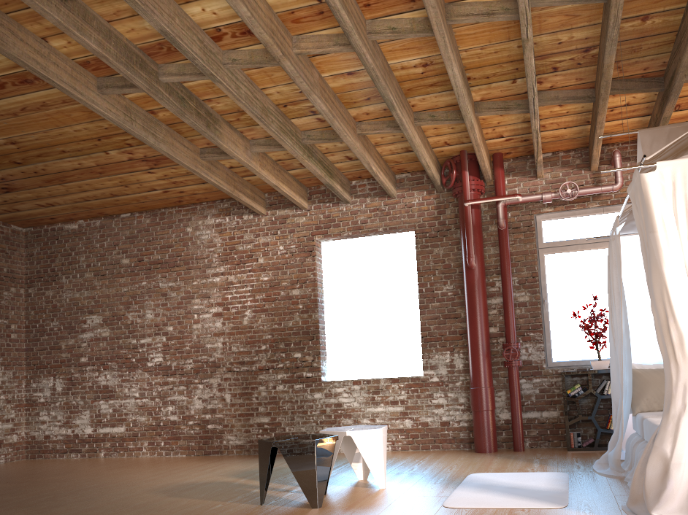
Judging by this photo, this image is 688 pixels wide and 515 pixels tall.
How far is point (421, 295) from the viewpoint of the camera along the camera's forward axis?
7.72 meters

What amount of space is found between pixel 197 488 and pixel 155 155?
3.63 meters

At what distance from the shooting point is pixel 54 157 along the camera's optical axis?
7.24 metres

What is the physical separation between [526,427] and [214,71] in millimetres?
4944

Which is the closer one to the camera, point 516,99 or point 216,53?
point 216,53

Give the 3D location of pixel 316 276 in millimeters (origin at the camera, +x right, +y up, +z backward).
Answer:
(-344, -240, -8184)

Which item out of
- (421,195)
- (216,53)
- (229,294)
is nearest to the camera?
(216,53)

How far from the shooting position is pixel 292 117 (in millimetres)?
6437

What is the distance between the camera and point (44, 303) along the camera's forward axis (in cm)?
948

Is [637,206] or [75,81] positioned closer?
[637,206]

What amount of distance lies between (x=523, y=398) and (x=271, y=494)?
10.9 ft

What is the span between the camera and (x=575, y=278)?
727 cm

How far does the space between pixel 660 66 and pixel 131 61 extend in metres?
4.40

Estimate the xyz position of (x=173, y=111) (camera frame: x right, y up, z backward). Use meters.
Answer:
(-1.45, 1.23, -5.68)

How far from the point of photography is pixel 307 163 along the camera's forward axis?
6882 mm

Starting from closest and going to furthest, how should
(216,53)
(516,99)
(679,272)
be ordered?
(679,272), (216,53), (516,99)

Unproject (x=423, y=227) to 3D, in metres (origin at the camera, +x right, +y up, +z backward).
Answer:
(0.97, 0.35, -7.85)

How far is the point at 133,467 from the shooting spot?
755 cm

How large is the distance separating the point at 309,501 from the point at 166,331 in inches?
190

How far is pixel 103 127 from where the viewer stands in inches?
258

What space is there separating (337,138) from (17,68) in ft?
9.42

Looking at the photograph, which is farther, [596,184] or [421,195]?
[421,195]

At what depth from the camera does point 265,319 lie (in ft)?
27.3
